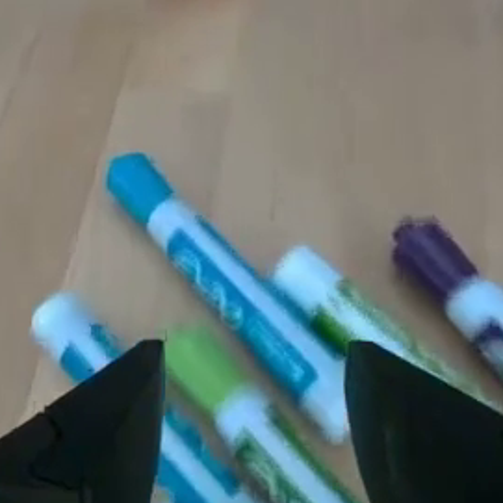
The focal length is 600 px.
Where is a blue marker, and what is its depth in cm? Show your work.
Position in the image: (303, 364)
Endpoints: (215, 310), (255, 274)
Apparent size = sqrt((255 - 215)**2 + (310 - 274)**2) = 54 px
Real size ~ 1.7 cm
Depth = focal length * real size / apparent size = 600 * 1.7 / 54 = 18.9 cm
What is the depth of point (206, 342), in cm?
17.9
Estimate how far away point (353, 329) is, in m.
0.18
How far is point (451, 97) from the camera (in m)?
0.23
